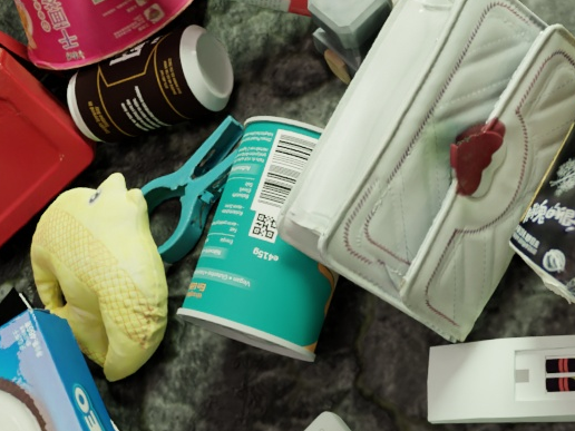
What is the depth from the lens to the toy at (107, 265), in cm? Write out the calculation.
Edges: (74, 187), (128, 376)
Actual size across the line of sight ≈ 15.5 cm
Apparent size = √((128 - 74)² + (376 - 187)²) = 197 px
Focal length ≈ 1020 px
Distance from the camera = focal length × actual size / apparent size = 1020 × 15.5 / 197 = 80.3 cm
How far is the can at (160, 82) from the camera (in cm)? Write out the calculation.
Edges: (69, 112), (231, 62)
Actual size across the line of sight ≈ 14.1 cm
Apparent size = √((231 - 69)² + (112 - 62)²) = 170 px
Distance from the camera = focal length × actual size / apparent size = 1020 × 14.1 / 170 = 84.6 cm
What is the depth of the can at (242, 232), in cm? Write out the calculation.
Edges: (319, 129), (243, 343)
Actual size across the line of sight ≈ 15.9 cm
Apparent size = √((319 - 243)² + (343 - 129)²) = 227 px
Distance from the camera = focal length × actual size / apparent size = 1020 × 15.9 / 227 = 71.4 cm
